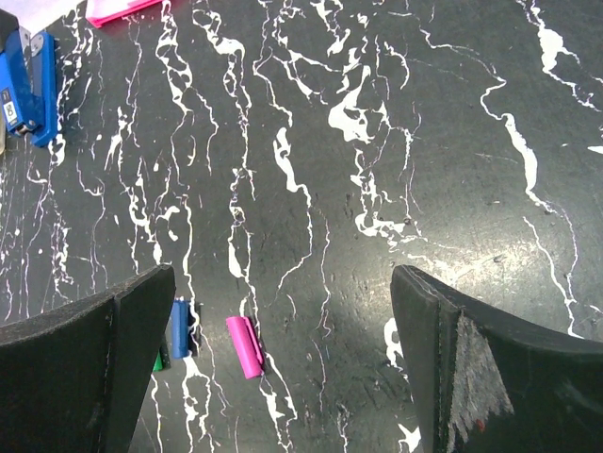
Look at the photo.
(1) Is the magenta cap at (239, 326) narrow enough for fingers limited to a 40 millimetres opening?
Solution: yes
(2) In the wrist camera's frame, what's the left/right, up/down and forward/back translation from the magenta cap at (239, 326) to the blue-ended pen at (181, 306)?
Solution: 47 millimetres to the left; 8 millimetres up; 24 millimetres forward
